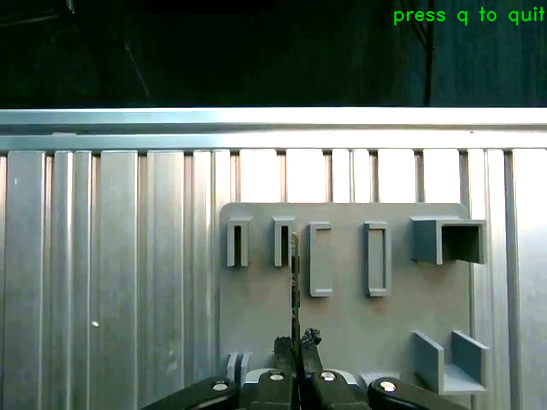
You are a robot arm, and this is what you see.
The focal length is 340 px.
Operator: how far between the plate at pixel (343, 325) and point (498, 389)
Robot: approximately 5.8 in
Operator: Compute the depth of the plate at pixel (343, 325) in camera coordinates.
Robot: approximately 11.0 in
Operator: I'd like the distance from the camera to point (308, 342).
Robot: approximately 6.0 in
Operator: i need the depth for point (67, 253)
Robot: approximately 11.1 in
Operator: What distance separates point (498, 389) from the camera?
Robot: approximately 11.3 in
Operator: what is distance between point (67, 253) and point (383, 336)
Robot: approximately 10.8 in
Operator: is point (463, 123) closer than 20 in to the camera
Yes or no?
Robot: yes
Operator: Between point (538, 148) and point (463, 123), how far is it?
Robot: approximately 2.8 in
